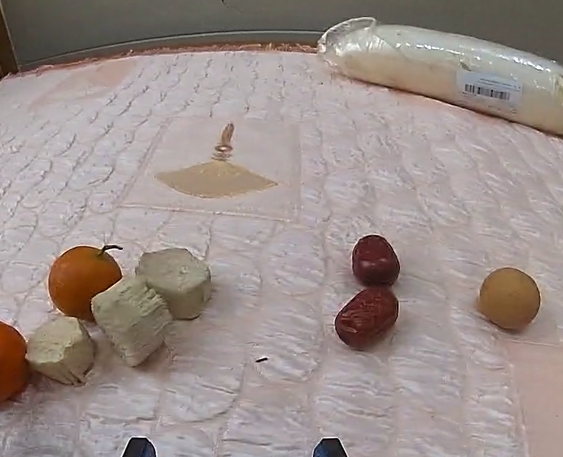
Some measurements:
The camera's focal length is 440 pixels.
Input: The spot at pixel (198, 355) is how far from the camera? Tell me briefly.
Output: About 6.4 in.
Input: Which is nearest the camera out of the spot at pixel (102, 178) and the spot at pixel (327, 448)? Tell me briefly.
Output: The spot at pixel (327, 448), it seems.
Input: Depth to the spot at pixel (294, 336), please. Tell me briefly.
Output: 6.8 in.
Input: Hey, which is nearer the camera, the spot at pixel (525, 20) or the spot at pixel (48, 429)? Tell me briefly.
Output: Going with the spot at pixel (48, 429).
